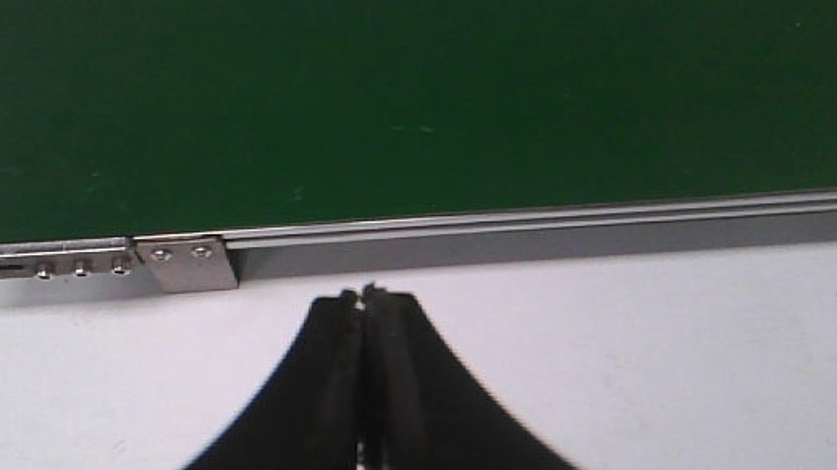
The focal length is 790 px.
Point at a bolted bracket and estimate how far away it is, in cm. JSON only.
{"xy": [186, 265], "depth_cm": 33.1}
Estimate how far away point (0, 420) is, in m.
0.342
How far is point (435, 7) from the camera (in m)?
0.354
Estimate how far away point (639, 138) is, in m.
0.328
